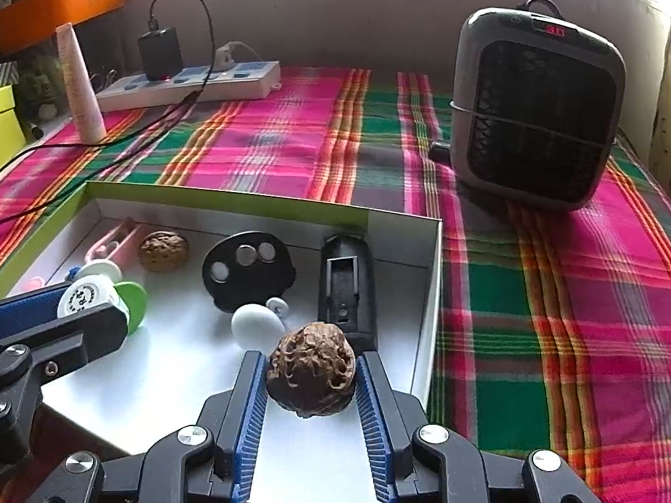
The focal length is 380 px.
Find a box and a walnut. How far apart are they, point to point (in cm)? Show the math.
Box: at (148, 389), depth: about 16.3 cm
Walnut: at (311, 367), depth: about 10.4 cm
Offset across the image: about 8.3 cm
Depth offset = 16.3 - 10.4 = 5.9 cm
Distance = sqrt(offset across the image^2 + depth offset^2) = sqrt(8.3^2 + 5.9^2) = 10.2 cm
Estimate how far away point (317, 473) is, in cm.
13.4
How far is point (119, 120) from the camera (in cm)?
40.8
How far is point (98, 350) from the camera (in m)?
0.12
